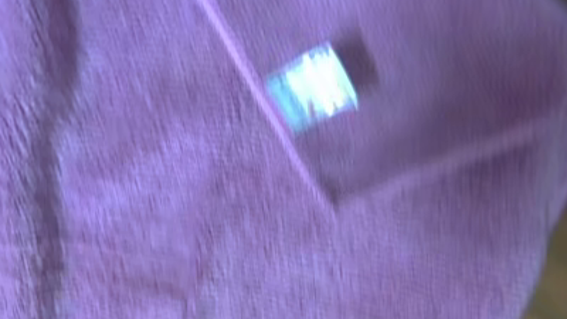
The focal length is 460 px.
> Report the depth value at the small white tag located at (309, 87).
177 mm.
> How wide is the small white tag located at (309, 87) from the gripper's point of view?
29 mm.
> For this image, determine the depth of the mauve cloth located at (98, 203).
191 mm.
